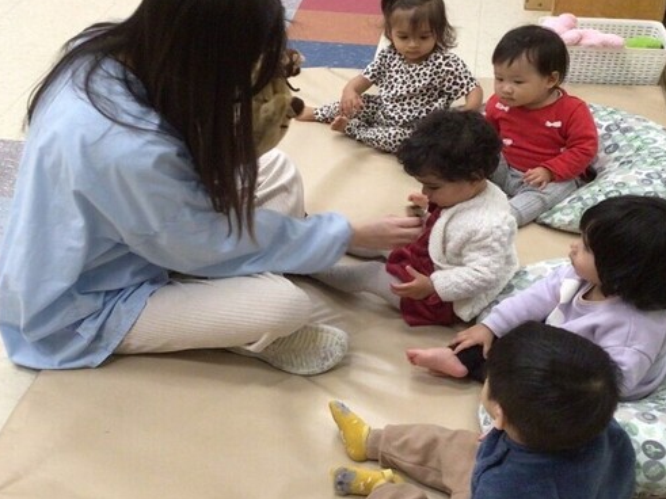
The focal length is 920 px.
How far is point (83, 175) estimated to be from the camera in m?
1.54

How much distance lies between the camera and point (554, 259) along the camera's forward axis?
204cm

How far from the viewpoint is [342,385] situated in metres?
1.80

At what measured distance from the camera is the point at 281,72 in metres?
1.61

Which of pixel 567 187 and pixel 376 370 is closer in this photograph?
pixel 376 370

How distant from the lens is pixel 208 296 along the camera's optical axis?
68.0 inches

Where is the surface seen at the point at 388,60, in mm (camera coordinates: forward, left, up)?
(2594, -154, 526)

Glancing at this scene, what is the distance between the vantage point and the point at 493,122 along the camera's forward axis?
2.40 metres

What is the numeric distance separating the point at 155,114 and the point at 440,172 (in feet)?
1.83

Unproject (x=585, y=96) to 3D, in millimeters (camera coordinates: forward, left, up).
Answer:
(2874, -776, 469)

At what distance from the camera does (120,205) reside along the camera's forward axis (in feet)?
5.17

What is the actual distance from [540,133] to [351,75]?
34.5 inches

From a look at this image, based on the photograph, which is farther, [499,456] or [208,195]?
[208,195]

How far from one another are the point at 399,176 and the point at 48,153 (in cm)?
114

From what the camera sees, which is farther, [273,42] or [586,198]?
[586,198]

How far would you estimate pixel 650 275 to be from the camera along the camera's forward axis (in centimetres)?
149

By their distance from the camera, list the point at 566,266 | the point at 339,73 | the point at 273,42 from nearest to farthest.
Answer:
the point at 273,42, the point at 566,266, the point at 339,73

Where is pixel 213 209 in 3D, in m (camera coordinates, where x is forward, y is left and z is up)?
(1.63, 0.21, 0.07)

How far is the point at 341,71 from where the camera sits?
3.06 metres

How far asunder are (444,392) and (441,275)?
233 millimetres

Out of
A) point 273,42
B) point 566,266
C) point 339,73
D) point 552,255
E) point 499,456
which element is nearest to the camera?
point 499,456

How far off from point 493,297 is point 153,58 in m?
0.83

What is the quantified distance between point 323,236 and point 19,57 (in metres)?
1.95
